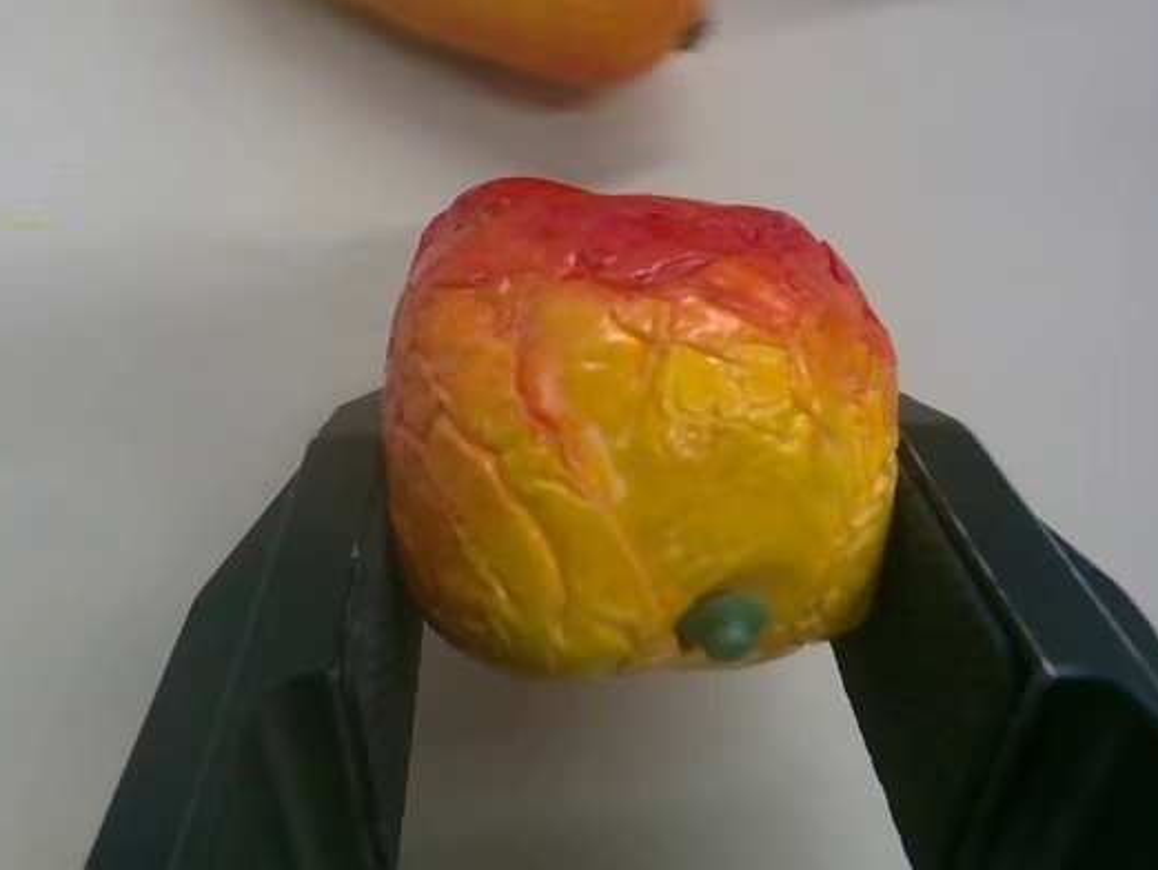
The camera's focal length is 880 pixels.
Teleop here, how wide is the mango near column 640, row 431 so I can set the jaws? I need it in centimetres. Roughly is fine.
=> approximately 4 centimetres
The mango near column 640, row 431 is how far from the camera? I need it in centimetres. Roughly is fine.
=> approximately 6 centimetres
